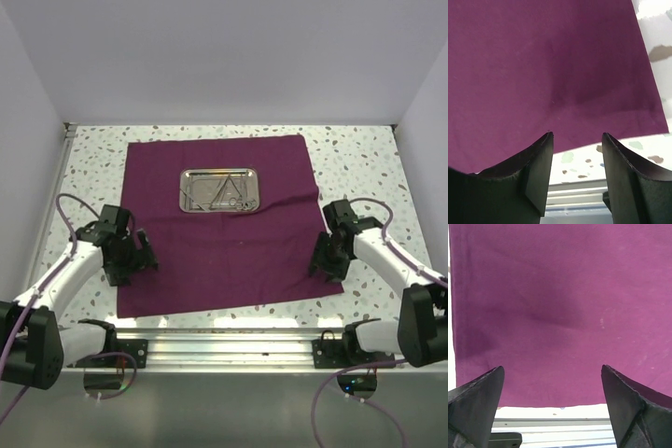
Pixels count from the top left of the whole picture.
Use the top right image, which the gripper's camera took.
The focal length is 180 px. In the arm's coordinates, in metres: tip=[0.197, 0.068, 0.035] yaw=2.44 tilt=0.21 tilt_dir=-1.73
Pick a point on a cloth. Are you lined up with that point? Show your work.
Cloth: pixel (528, 70)
Spot straight below the gripper: (580, 114)
Gap right in the image: about -0.042 m
Gap up in the image: about 0.043 m
Image right, in the arm's axes = (cos(yaw), sin(yaw)) = (cos(2.44), sin(2.44)) = (-0.764, 0.645)
Image up, in the arm's axes = (-sin(yaw), cos(yaw)) = (-0.645, -0.764)
Move = gap right * image right + gap up * image up = -0.042 * (-0.764, 0.645) + 0.043 * (-0.645, -0.764) = (0.004, -0.060) m
Target = tip + move = (0.197, 0.068) + (0.004, -0.060) = (0.201, 0.008) m
Distance to move = sqrt(0.004^2 + (-0.060)^2) = 0.060 m
Lined up (within 0.02 m)? 0.060 >= 0.02, so no
